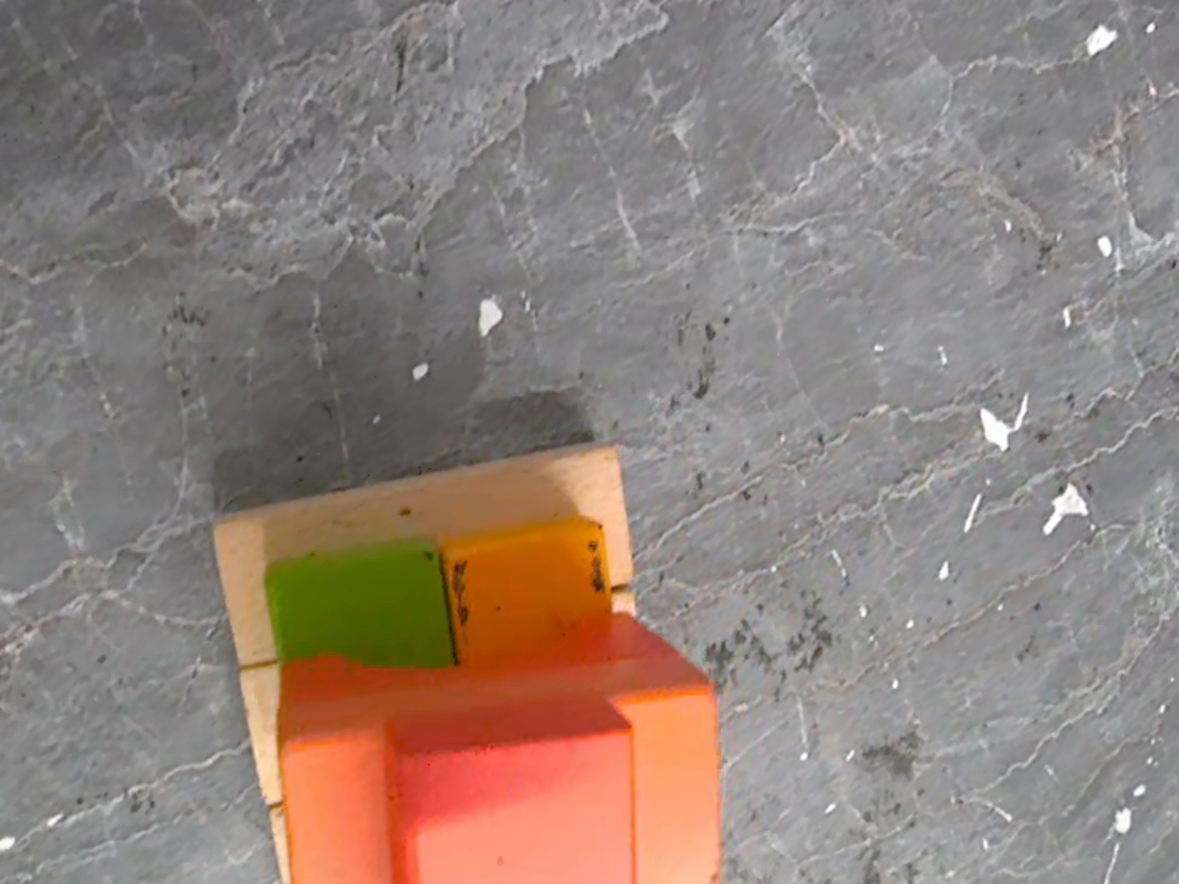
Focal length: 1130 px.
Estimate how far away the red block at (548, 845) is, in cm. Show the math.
Actual size ≈ 3.0 cm
Edge pixels: (391, 855), (635, 840)
Size in pixels = √((635 - 391)² + (855 - 840)²) = 244 px
Distance = focal length · actual size / size in pixels = 1130 · 3.0 / 244 = 13.9 cm
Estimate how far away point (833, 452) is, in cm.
23.3
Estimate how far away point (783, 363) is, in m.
0.228
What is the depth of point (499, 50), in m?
0.207
